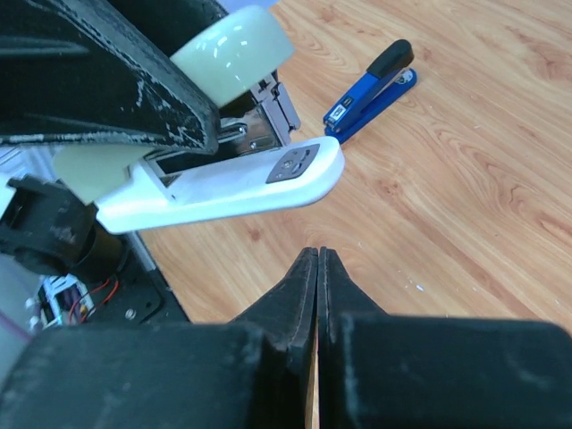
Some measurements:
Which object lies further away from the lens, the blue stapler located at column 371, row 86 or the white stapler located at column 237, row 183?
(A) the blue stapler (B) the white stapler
A

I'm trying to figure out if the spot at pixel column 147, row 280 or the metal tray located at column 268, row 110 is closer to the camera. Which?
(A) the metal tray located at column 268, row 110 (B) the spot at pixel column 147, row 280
A

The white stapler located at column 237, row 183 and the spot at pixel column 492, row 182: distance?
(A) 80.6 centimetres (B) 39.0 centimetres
B

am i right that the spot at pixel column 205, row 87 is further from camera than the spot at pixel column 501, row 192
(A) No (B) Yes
A

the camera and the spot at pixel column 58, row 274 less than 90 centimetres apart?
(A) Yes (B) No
A

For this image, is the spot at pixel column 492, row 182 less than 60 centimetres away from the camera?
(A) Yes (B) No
A

